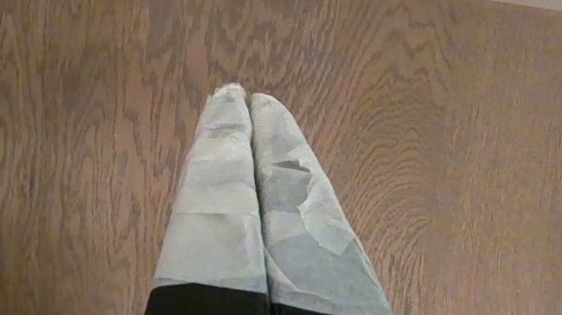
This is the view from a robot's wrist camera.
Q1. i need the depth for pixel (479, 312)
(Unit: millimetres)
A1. roughly 596 mm

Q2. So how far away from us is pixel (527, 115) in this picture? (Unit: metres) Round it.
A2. roughly 0.59 m

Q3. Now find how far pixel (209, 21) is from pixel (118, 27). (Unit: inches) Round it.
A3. roughly 4 in

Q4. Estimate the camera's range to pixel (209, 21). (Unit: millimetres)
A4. roughly 531 mm

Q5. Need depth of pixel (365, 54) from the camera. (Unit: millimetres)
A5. roughly 558 mm

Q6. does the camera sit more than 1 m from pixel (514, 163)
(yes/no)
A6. no

